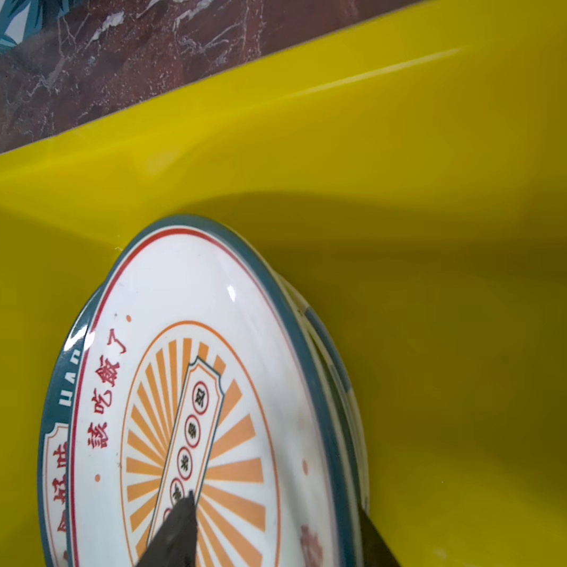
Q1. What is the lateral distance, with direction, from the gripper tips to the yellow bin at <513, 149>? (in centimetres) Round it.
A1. 6 right

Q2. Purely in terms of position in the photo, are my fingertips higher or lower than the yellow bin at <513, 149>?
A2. lower

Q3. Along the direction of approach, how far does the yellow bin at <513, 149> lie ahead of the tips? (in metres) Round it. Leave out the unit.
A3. 0.02

